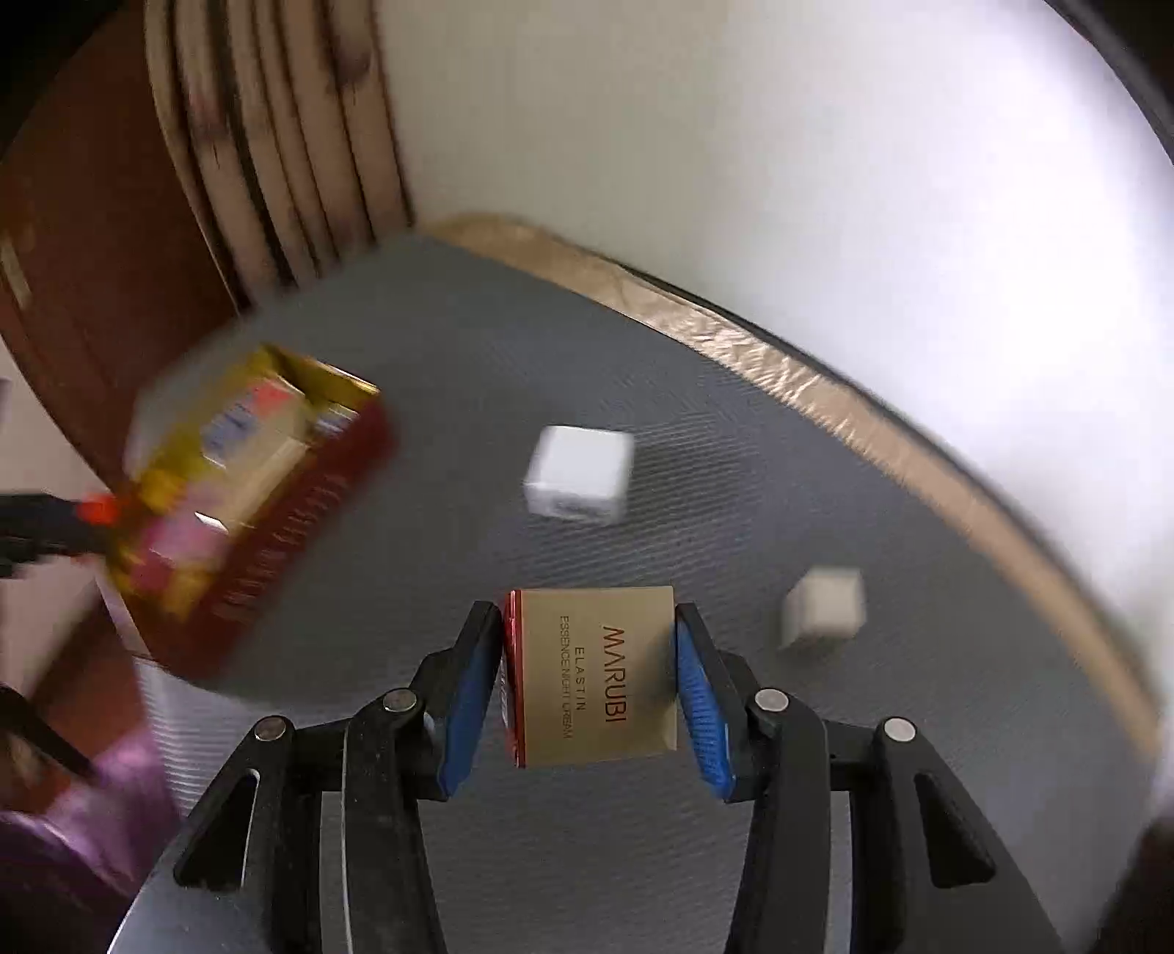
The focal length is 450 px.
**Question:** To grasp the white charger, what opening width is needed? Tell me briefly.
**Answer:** For the white charger, the width is 5.9 centimeters.

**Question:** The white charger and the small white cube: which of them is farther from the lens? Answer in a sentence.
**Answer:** From the camera's viewpoint, the farther of the white charger and the small white cube is the white charger.

